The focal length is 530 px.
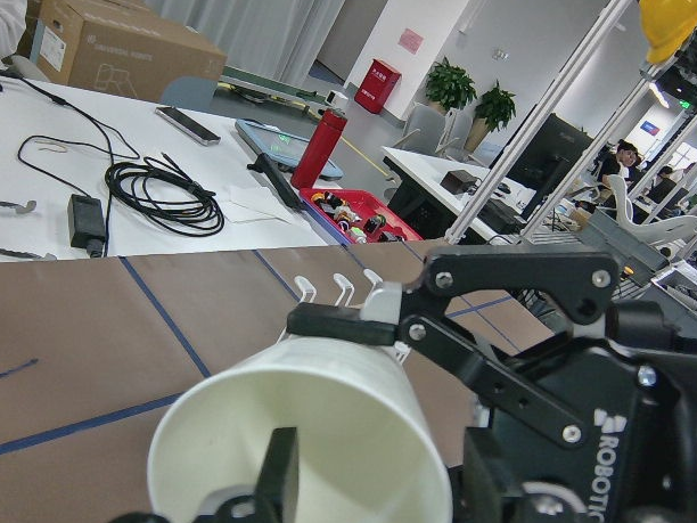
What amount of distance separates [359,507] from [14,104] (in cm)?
115.1

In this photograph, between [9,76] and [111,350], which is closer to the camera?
[111,350]

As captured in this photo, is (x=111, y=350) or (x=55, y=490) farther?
(x=111, y=350)

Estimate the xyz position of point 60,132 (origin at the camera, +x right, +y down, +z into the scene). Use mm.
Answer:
(-569, -255, 1045)

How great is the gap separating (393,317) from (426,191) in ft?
6.656

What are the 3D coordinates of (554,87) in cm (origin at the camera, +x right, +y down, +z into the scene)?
(47.7, -40.4, 122.7)

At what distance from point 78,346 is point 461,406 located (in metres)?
0.566

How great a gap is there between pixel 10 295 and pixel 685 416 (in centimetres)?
62.8

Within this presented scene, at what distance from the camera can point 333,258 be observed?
40.47 inches

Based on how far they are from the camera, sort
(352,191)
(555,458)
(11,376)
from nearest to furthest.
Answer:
(555,458)
(11,376)
(352,191)

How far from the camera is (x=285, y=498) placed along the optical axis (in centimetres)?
12.0

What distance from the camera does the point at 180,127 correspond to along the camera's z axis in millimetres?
1339

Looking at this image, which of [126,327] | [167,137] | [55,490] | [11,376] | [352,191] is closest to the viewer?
[55,490]

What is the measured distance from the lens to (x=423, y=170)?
2.284 meters

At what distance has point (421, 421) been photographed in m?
0.150

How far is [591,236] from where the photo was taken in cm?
232.8

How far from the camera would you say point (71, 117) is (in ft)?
3.648

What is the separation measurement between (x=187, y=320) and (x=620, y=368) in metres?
0.595

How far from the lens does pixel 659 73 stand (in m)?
1.637

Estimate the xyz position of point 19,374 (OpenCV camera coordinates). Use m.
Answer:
(-0.317, 0.109, 0.507)

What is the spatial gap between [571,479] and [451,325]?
0.064 m

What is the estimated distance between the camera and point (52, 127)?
3.432 ft

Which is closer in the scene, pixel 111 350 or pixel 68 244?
pixel 111 350
